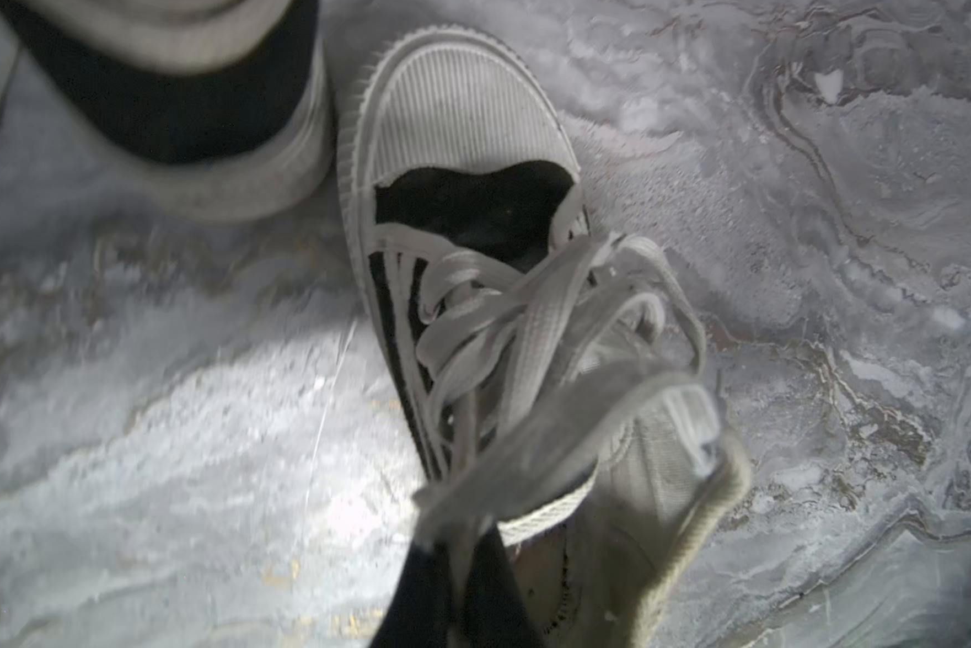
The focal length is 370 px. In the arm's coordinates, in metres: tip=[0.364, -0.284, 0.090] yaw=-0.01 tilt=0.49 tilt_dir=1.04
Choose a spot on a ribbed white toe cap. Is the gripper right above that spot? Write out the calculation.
Ribbed white toe cap: at (455, 111)
Going straight down, the gripper lands at: (417, 410)
Offset right in the image ~ 0.013 m
Offset up in the image ~ 0.116 m
Image right, in the arm's axes = (cos(yaw), sin(yaw)) = (cos(-0.01), sin(-0.01)) = (1.000, -0.010)
Image up, in the arm's axes = (-sin(yaw), cos(yaw)) = (0.010, 1.000)
Move = offset right * image right + offset up * image up = 0.013 * (1.000, -0.010) + 0.116 * (0.010, 1.000) = (0.014, 0.116) m
New position = tip + move = (0.364, -0.284) + (0.014, 0.116) = (0.378, -0.168) m
Length of the move = sqrt(0.014**2 + 0.116**2) = 0.117 m
Lined up (within 0.02 m)? 0.117 >= 0.02, so no
